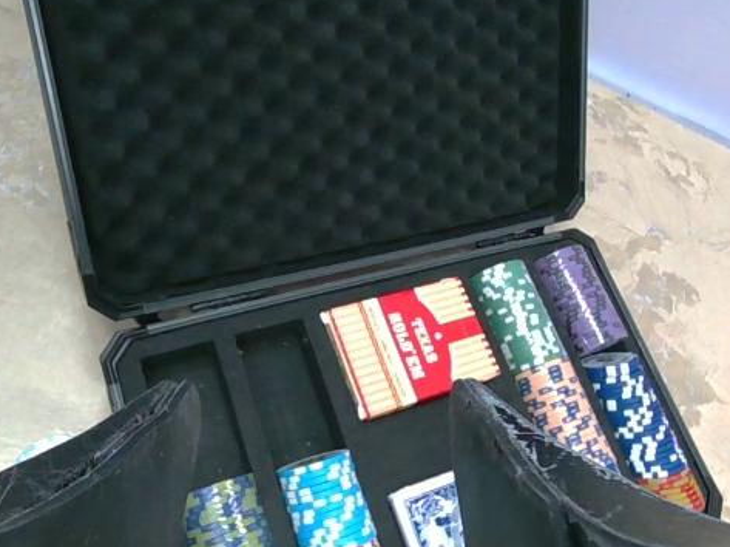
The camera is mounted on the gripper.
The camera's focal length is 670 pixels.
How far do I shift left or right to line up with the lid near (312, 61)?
It comes to 1.8 centimeters to the left.
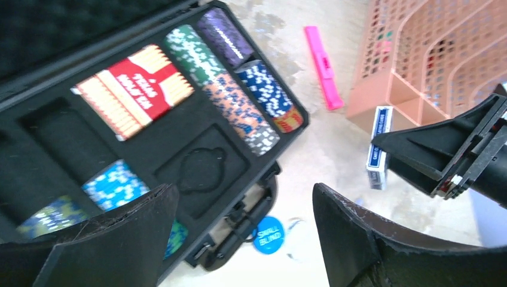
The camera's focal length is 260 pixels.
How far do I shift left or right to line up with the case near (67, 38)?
It comes to 17.5 centimeters to the left.
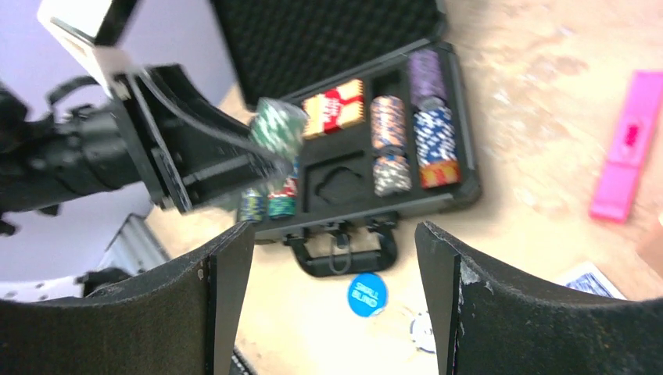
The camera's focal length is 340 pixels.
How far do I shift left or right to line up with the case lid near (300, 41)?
It comes to 5.5 centimeters to the left.
